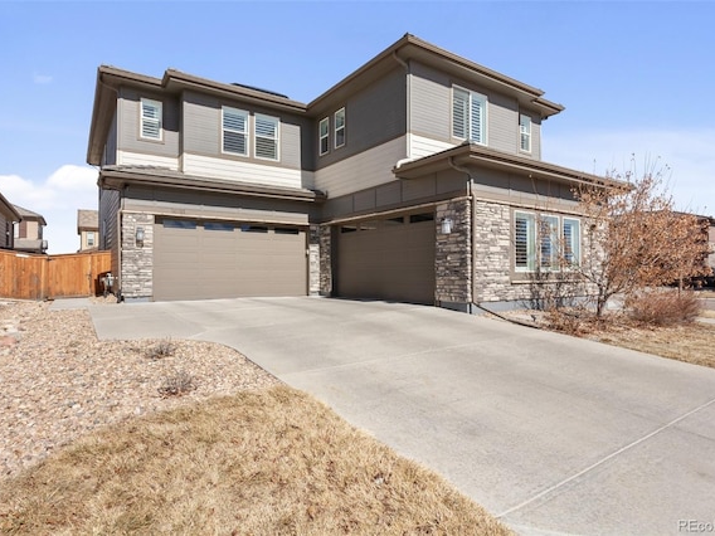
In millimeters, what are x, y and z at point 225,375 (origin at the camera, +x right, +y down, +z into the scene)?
(-1827, 1494, 5486)

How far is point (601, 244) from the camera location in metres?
10.6

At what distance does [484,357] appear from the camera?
6753mm

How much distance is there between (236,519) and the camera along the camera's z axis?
2753mm

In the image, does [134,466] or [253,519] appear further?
[134,466]

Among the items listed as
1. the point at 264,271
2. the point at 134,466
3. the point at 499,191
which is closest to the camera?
the point at 134,466

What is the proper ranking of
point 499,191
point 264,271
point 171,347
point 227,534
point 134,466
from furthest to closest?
point 264,271 → point 499,191 → point 171,347 → point 134,466 → point 227,534

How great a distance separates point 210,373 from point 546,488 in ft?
14.1

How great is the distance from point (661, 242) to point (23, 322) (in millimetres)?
15582

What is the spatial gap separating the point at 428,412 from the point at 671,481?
87.2 inches

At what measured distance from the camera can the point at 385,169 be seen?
42.0ft

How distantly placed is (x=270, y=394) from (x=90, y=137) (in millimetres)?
20473

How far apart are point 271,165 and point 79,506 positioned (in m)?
14.0

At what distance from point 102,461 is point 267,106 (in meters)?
14.4

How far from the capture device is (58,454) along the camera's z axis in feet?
11.7

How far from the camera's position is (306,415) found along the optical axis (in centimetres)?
423

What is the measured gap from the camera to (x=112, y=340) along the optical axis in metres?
7.03

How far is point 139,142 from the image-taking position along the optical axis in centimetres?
1412

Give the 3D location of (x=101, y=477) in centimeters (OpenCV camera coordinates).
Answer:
(-210, 171, 323)

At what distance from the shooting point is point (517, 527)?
2.71 meters

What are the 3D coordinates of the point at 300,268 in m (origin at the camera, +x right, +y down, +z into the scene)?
(-2.24, 0.02, 15.42)

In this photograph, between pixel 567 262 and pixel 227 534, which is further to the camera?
pixel 567 262

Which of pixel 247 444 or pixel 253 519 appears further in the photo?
pixel 247 444
